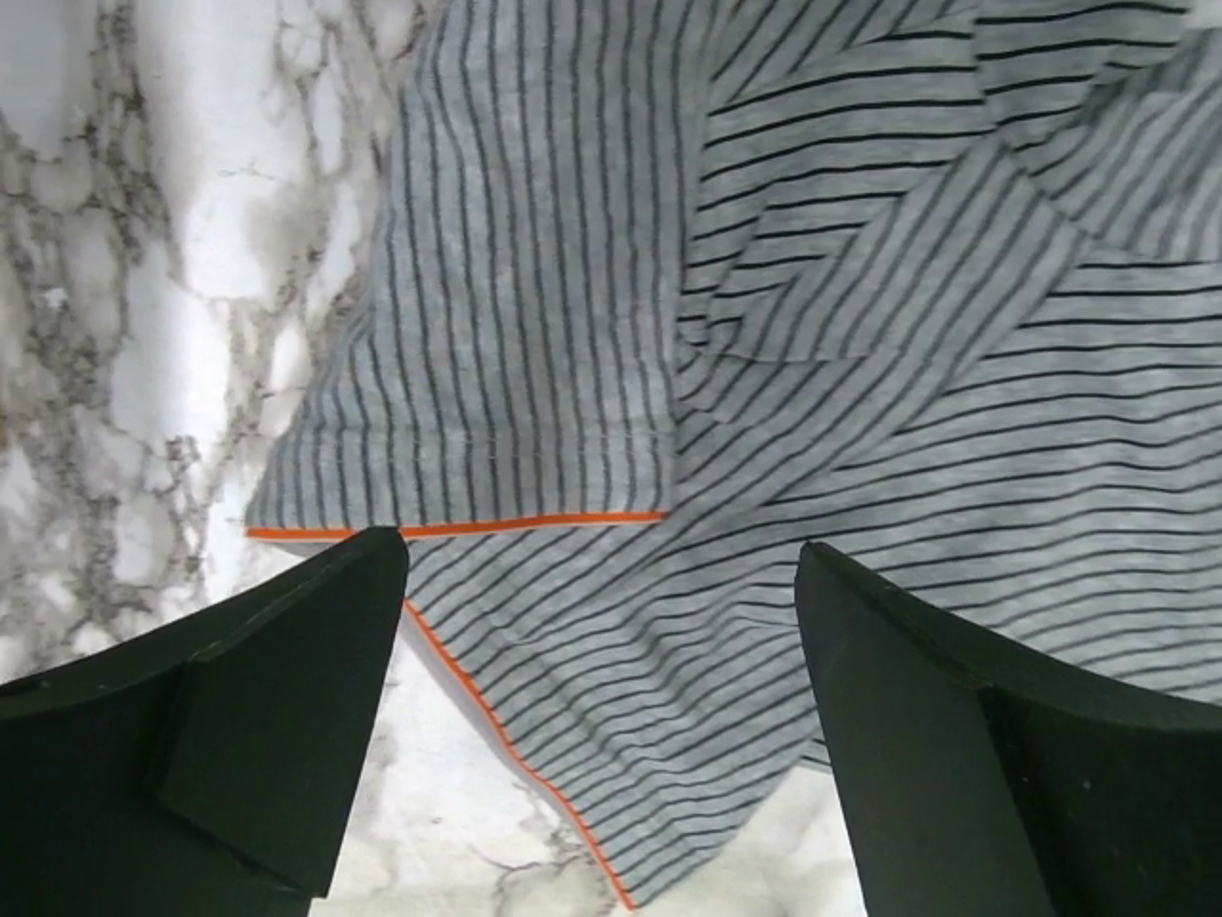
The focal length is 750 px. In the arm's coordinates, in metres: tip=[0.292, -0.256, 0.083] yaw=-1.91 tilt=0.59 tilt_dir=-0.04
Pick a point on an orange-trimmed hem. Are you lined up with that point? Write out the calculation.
Orange-trimmed hem: pixel (434, 640)
Where the gripper would land: (640, 463)
Error right in the image ~ -0.069 m
Error up in the image ~ -0.066 m
Image right, in the arm's axes = (cos(yaw), sin(yaw)) = (cos(-1.91), sin(-1.91)) = (-0.333, -0.943)
Image up, in the arm's axes = (-sin(yaw), cos(yaw)) = (0.943, -0.333)
Move = error right * image right + error up * image up = -0.069 * (-0.333, -0.943) + (-0.066) * (0.943, -0.333) = (-0.039, 0.087) m
New position = tip + move = (0.292, -0.256) + (-0.039, 0.087) = (0.253, -0.169) m
Length of the move = sqrt((-0.039)**2 + 0.087**2) = 0.095 m
Lined up (within 0.02 m)? 0.095 >= 0.02, so no
